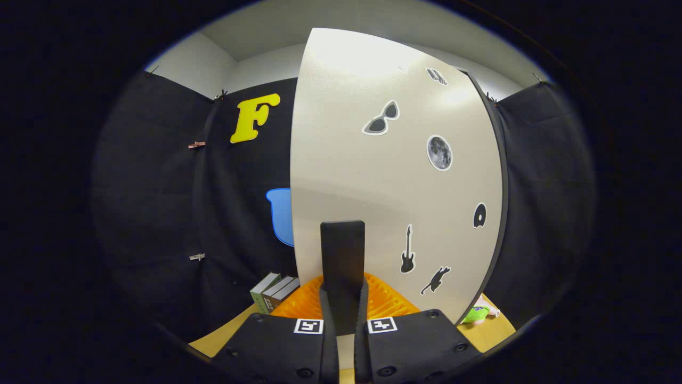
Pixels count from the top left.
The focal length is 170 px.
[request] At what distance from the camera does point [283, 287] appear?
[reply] 21.2cm
